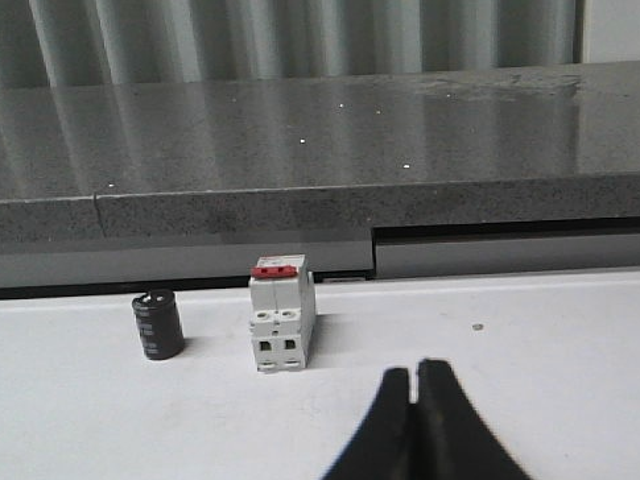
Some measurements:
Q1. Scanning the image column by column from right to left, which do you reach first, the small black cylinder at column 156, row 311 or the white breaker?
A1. The white breaker.

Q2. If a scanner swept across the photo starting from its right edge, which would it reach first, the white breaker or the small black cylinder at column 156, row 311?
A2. The white breaker.

